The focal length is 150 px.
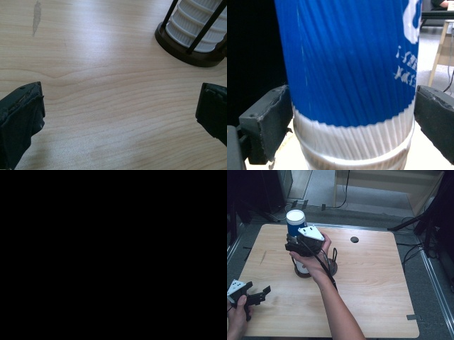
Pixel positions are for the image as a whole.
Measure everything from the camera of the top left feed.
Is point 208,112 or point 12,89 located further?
point 12,89

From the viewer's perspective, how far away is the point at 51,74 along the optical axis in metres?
0.142

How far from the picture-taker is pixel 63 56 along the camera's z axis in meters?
0.163

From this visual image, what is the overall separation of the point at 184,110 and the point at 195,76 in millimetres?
67

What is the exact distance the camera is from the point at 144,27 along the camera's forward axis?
0.258 m

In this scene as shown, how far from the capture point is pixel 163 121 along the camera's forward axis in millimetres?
141

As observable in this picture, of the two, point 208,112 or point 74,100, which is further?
point 74,100

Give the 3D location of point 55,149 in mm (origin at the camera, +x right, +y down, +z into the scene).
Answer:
(-39, 44, 101)

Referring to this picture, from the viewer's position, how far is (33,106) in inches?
2.79

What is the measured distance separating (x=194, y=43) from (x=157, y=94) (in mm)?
96

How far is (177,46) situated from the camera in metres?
0.219

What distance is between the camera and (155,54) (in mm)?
212

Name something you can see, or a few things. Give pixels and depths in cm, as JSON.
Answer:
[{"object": "dark round holder", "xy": [184, 53], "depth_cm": 21.2}, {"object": "pale scuff", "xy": [36, 15], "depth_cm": 20.1}]

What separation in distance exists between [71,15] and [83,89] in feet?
0.454

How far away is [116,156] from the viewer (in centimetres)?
11.0

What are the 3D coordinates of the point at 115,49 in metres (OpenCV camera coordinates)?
(0.002, -0.045, 0.196)

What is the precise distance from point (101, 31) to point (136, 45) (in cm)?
5.3

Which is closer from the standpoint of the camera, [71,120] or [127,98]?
[71,120]
